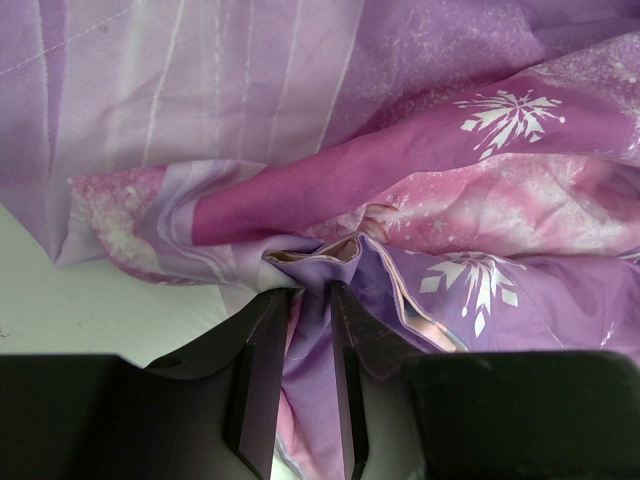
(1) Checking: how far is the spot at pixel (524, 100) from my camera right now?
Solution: Roughly 13.7cm.
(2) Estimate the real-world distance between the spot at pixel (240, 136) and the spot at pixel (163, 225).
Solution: I get 4.5cm.
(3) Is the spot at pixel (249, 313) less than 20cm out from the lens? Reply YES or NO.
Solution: YES
